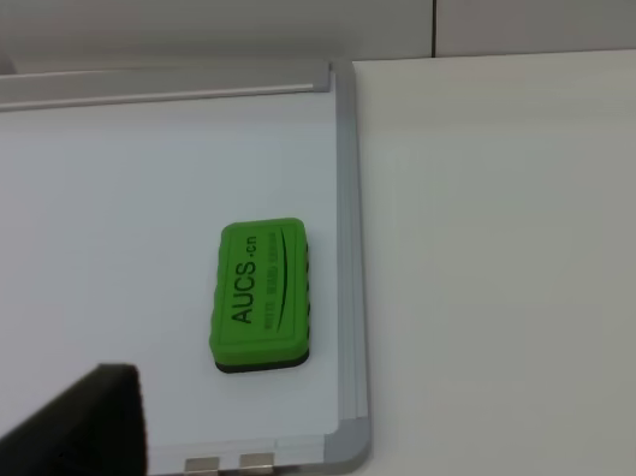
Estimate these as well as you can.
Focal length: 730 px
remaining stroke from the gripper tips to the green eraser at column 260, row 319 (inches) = 11.0
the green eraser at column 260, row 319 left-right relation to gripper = left
